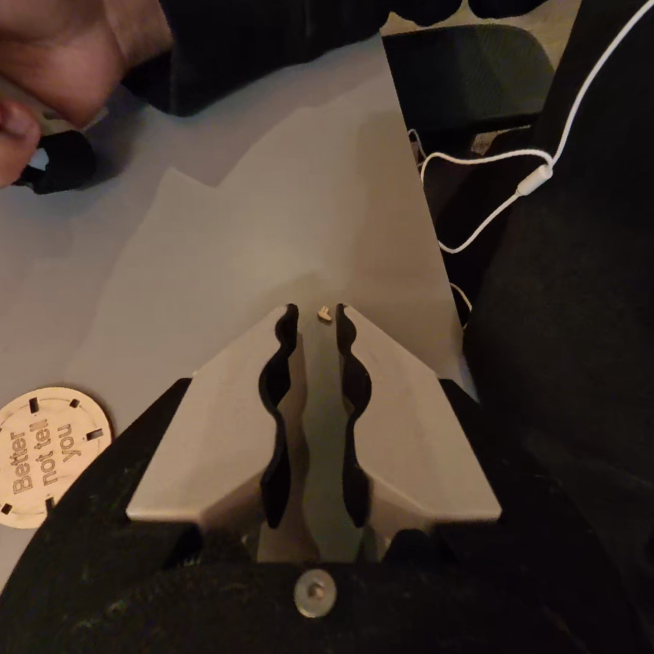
[request] Say whether the spot at <419, 134> is located less than 20 cm from the camera that shot this. Yes or no?
[reply] no
[request] Say the depth of the spot at <46, 21>. Measure in cm. No need to be exact.
[reply] roughly 14 cm
[request] I'd like the distance from the camera to the spot at <605, 329>. Measure in cm. No need to be exact.
[reply] roughly 12 cm
[request] Which one is more distant from the lens: the spot at <345, 120> or the spot at <269, 491>?
[reply] the spot at <345, 120>
[request] I want to know how far the spot at <228, 402> is from the camera. Measure in cm. No need to be exact.
[reply] roughly 9 cm
